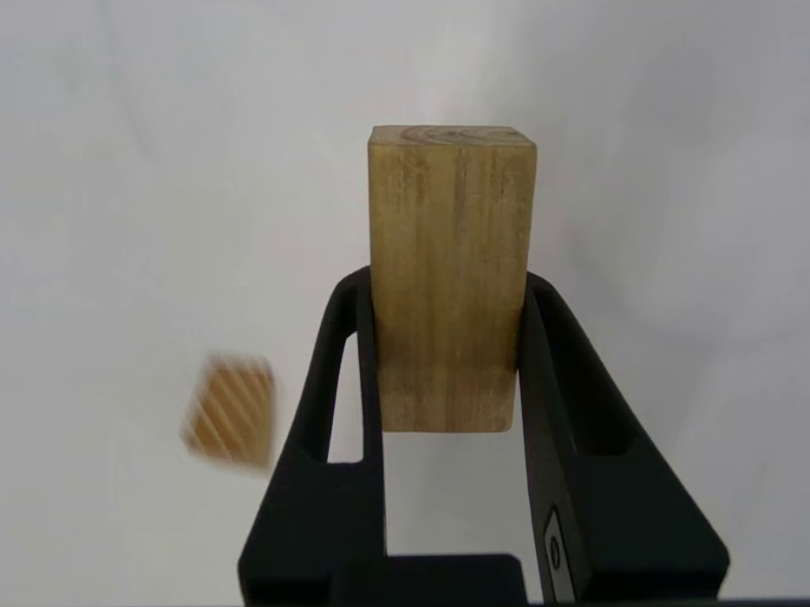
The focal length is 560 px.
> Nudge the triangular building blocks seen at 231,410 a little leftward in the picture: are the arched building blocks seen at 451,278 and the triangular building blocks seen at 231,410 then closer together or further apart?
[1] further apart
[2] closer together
[1] further apart
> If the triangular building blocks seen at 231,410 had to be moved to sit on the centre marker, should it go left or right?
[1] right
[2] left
[1] right
